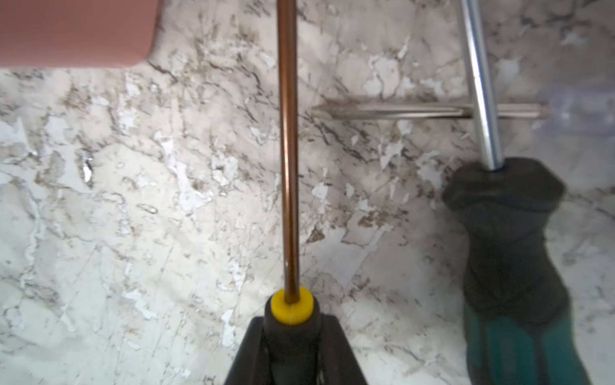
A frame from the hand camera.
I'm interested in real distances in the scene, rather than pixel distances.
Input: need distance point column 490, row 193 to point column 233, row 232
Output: 8.8 centimeters
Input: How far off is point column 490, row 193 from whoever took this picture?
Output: 8.1 centimeters
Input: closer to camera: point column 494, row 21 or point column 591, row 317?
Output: point column 494, row 21
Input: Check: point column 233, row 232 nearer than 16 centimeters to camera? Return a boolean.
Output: true
